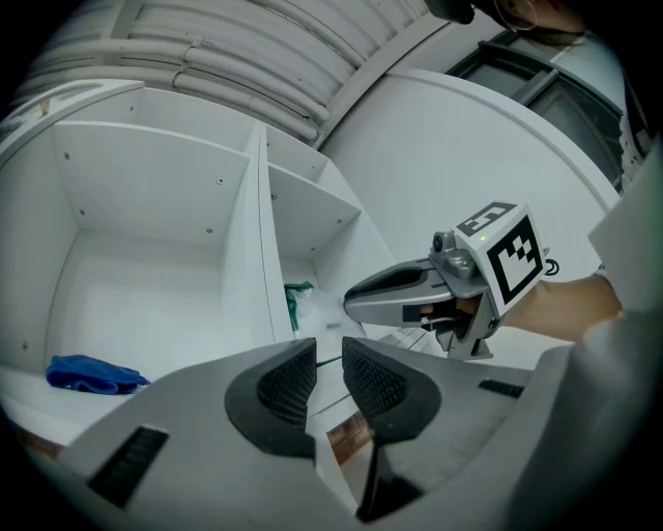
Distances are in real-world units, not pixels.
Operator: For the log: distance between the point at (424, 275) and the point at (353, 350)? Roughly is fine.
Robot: 11 cm
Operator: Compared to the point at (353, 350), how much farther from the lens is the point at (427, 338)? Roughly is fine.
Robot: 16 cm
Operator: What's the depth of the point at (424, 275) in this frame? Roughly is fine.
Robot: 15 cm
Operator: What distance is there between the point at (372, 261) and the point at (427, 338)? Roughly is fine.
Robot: 20 cm
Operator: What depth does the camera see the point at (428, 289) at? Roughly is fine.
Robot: 12 cm
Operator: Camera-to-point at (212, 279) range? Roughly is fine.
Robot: 28 cm
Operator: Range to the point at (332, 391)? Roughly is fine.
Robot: 10 cm
